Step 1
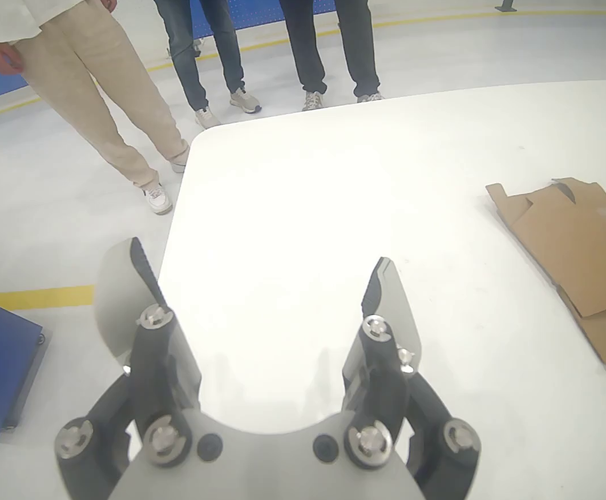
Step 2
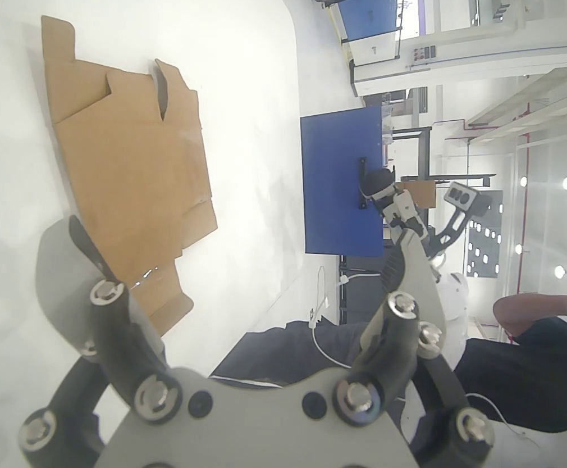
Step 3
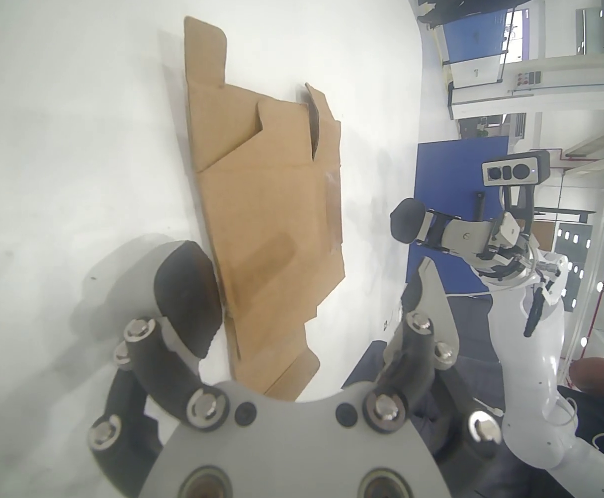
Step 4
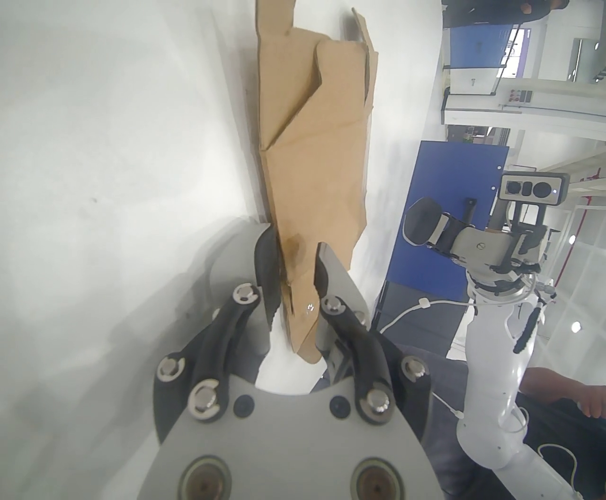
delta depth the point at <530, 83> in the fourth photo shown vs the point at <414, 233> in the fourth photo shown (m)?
The point at <530, 83> in the fourth photo shown is 3.84 m farther back.
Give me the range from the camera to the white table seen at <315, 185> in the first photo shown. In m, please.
Somewhere near 0.40 m.
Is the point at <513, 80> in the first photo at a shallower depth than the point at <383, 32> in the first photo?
Yes
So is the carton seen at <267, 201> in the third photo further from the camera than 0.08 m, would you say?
Yes
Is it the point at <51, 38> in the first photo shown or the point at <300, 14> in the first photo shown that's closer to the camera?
Closer: the point at <51, 38> in the first photo shown
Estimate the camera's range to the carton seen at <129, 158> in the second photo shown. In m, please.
Looks like 0.19 m.
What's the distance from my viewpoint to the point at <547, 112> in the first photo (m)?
Its depth is about 0.47 m.
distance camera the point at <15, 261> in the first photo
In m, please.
Roughly 1.17 m.
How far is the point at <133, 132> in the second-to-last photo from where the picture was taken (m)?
It's about 0.09 m away.
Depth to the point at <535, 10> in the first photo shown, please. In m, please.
Approximately 2.48 m.
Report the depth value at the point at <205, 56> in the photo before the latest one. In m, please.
Depth: 0.10 m.
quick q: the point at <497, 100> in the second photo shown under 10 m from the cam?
Yes
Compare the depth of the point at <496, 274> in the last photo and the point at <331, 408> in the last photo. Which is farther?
The point at <496, 274> in the last photo, by depth.
